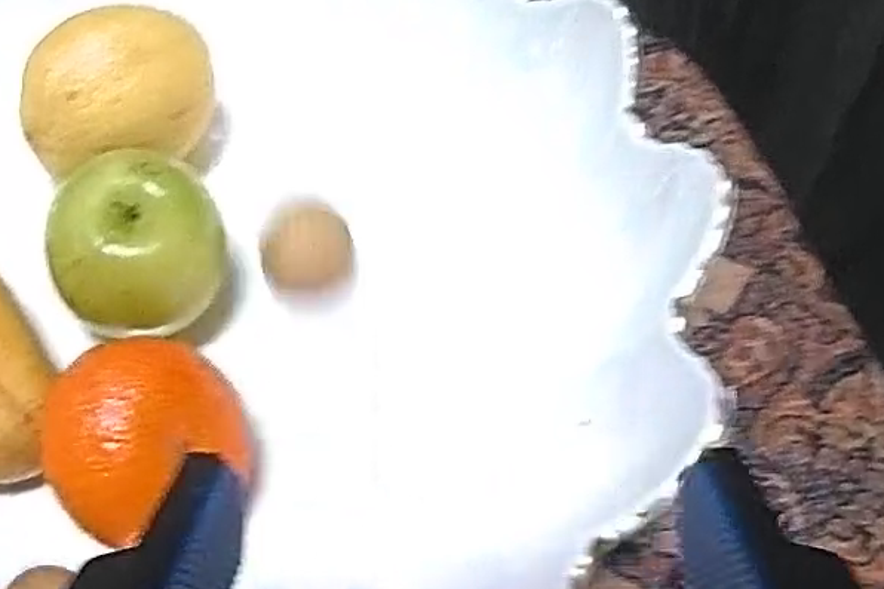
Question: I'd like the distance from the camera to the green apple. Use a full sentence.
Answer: The depth of the green apple is 207 mm.

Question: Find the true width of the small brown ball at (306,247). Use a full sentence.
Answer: From the image, the width of the small brown ball at (306,247) is estimated at 25 mm.

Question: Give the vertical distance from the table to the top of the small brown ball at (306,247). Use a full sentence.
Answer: The top of the small brown ball at (306,247) is 24 mm above the table.

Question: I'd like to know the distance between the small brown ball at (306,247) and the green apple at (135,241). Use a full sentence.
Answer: The small brown ball at (306,247) and the green apple at (135,241) are 49 mm apart.

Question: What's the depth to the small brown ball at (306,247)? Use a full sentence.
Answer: Relative to the camera, the small brown ball at (306,247) sits at a depth of 240 mm.

